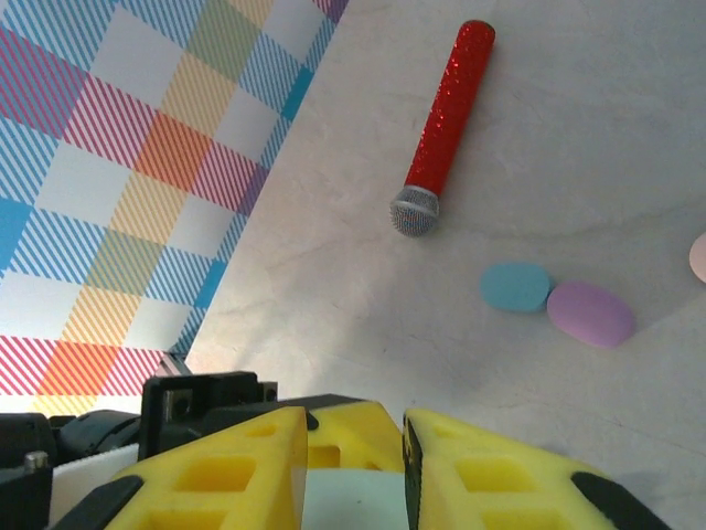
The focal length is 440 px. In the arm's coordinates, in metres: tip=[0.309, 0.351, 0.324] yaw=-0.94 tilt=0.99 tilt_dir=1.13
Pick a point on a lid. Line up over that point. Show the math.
Lid: pixel (353, 502)
Spot straight below the gripper: (595, 427)
Error right in the image ≈ -0.018 m
Error up in the image ≈ -0.018 m
Image right, in the arm's axes = (cos(yaw), sin(yaw)) = (cos(-0.94), sin(-0.94)) = (0.590, -0.808)
Image up, in the arm's axes = (-sin(yaw), cos(yaw)) = (0.808, 0.590)
Move = error right · image right + error up · image up = -0.018 · (0.590, -0.808) + (-0.018) · (0.808, 0.590) = (-0.025, 0.004) m
Target = tip + move = (0.309, 0.351) + (-0.025, 0.004) = (0.284, 0.355) m
Distance to move = √((-0.025)² + 0.004²) = 0.025 m
Already lined up (within 0.02 m)? 0.025 ≥ 0.02, so no
